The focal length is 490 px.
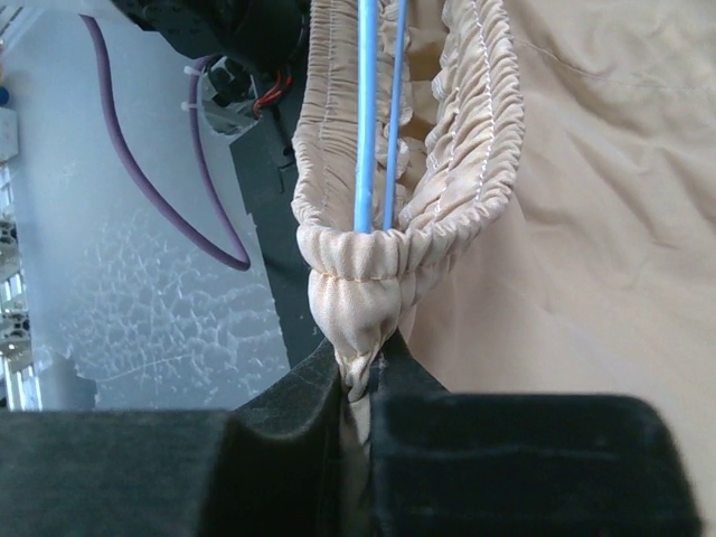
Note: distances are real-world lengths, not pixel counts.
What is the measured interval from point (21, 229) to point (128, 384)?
0.933ft

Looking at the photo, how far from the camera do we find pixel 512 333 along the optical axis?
0.926 ft

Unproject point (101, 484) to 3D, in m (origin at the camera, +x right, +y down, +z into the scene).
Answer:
(-0.016, 0.014, 0.031)

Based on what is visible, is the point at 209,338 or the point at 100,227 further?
the point at 100,227

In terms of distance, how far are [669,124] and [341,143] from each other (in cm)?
19.1

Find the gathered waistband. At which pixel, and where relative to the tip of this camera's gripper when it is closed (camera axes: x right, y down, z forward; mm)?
(366, 281), offset (-2, -15, -45)

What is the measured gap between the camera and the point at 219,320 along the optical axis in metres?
0.418

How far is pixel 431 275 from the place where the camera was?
0.374 ft

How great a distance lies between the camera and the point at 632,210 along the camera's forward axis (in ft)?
0.815

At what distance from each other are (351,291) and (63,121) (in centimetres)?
60.4

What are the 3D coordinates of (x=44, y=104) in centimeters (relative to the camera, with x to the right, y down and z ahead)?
(-37.5, -19.7, 60.1)

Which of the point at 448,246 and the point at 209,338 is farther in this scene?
the point at 209,338

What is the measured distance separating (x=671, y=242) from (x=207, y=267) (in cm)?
34.8

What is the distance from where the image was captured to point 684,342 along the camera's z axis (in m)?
0.233

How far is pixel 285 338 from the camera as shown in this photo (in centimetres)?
37.4

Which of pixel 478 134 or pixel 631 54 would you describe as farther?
pixel 631 54

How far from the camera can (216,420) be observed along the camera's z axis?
0.118 feet

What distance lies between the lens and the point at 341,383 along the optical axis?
0.320ft
